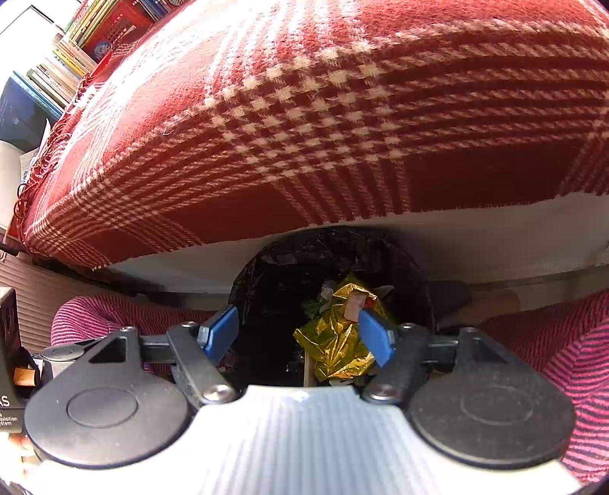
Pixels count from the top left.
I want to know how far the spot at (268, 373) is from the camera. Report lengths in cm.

43.4

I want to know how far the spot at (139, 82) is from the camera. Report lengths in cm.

21.6

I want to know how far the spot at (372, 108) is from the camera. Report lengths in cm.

11.5

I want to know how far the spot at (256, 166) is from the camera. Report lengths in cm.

16.6

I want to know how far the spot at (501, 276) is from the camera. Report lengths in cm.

43.1

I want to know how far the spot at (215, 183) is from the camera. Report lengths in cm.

18.6

